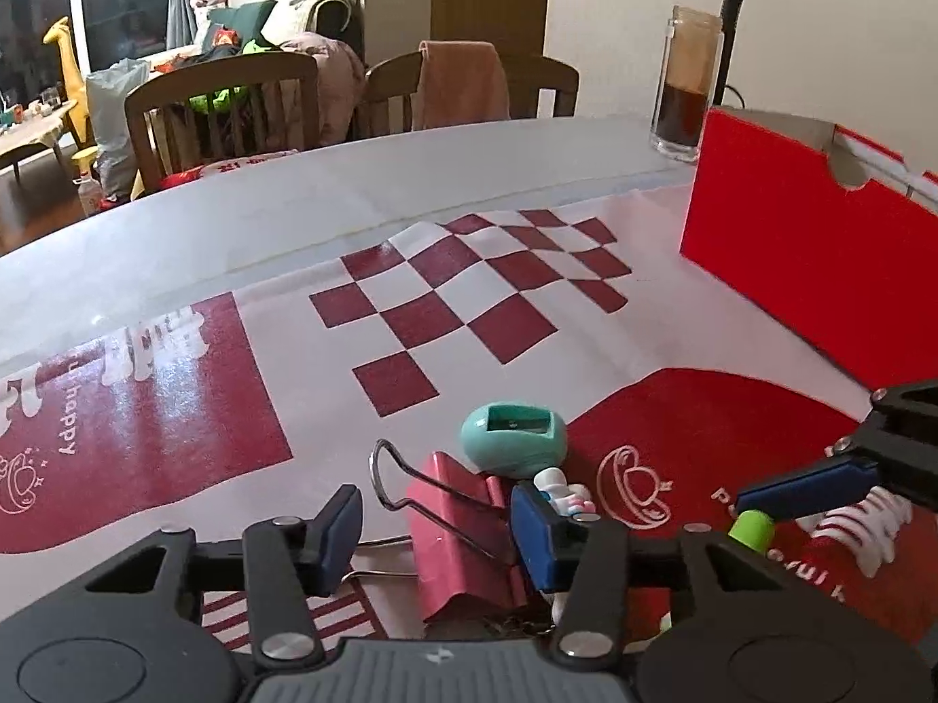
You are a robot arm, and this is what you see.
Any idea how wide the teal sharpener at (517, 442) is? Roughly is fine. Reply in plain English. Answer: 4 cm or so.
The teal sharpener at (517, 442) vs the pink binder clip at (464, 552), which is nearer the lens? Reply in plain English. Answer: The pink binder clip is closer.
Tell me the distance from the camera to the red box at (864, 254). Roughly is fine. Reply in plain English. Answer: 19 cm from the camera.
